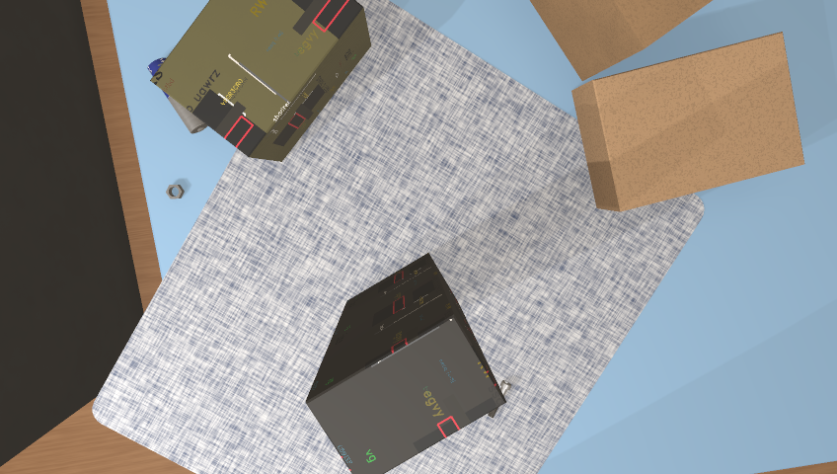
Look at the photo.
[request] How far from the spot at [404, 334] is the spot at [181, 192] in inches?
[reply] approx. 8.9 inches
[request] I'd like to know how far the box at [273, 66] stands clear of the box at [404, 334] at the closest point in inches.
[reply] approx. 4.2 inches
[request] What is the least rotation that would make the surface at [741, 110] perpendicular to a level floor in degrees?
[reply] approx. 90 deg
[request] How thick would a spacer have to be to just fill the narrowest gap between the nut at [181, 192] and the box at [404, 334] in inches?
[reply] approx. 5.3 inches
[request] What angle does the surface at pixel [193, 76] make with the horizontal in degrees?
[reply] approx. 0 deg
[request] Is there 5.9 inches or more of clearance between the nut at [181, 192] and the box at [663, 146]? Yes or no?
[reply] yes
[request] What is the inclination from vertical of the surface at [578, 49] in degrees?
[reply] approx. 0 deg
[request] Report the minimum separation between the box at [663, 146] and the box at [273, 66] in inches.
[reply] approx. 5.6 inches
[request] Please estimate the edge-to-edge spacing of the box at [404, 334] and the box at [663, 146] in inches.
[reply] approx. 4.7 inches
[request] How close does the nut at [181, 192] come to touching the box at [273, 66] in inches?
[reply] approx. 2.2 inches
